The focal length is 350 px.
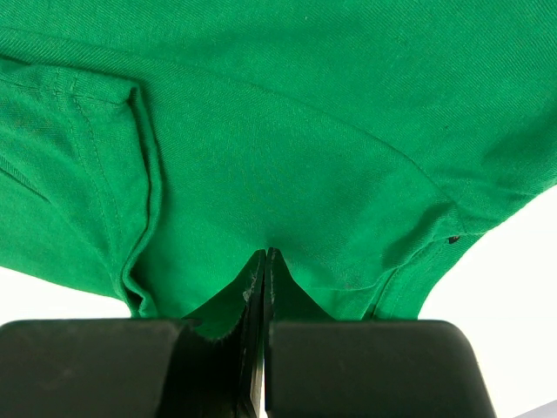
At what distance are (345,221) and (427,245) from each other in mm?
45

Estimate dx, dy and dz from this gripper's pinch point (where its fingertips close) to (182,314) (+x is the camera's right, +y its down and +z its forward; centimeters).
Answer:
(-4.5, 3.3, 2.5)

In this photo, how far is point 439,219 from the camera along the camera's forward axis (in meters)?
0.130

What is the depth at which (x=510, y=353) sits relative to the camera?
238mm

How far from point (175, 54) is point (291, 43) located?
0.034 meters

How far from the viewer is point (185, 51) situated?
9.9cm

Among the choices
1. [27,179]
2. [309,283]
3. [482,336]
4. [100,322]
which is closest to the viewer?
[100,322]

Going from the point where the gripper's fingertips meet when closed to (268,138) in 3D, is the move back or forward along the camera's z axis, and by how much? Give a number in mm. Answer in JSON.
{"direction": "back", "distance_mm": 31}

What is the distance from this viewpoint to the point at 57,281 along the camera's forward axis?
16.6 centimetres

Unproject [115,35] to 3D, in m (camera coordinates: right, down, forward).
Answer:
(-0.046, -0.049, 0.095)

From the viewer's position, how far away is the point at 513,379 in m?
0.263

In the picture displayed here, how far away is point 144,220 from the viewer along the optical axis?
0.133 m

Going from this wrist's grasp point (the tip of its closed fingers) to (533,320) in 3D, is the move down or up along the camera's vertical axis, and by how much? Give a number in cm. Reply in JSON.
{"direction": "down", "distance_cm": 4.9}

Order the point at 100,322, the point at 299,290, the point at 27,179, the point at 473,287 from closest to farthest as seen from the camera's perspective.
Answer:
1. the point at 100,322
2. the point at 299,290
3. the point at 27,179
4. the point at 473,287

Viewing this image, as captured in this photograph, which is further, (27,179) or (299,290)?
(27,179)

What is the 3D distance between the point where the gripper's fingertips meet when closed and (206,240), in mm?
28

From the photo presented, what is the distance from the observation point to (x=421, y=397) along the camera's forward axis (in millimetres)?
30

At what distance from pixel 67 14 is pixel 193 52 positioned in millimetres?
34

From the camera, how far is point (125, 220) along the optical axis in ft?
0.446

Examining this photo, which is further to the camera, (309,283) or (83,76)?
(309,283)

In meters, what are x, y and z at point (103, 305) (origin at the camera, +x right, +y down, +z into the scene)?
(-0.102, 0.054, 0.196)

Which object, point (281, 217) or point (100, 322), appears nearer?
point (100, 322)

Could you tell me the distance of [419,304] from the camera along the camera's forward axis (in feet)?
0.606

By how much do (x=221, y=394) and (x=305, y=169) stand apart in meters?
0.086

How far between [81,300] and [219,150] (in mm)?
138

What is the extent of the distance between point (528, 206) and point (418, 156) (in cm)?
7.4

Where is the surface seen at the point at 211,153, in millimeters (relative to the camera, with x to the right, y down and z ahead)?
(-24, -21, 122)
